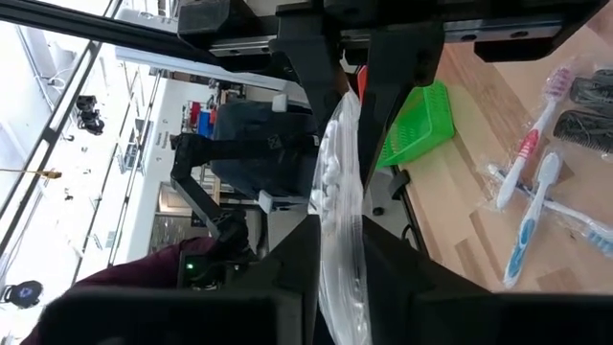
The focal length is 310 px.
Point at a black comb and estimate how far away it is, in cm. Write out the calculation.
Pixel: (584, 128)
Opposite edges: (582, 144), (590, 113)
Span in pixels = sqrt((590 - 582)**2 + (144 - 113)**2) = 32 px
Actual span ~ 3.0 cm
Depth = focal length * actual span / span in pixels = 310 * 3.0 / 32 = 29.1 cm
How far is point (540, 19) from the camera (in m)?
0.128
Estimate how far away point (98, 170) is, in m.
4.661
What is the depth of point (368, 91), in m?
0.139
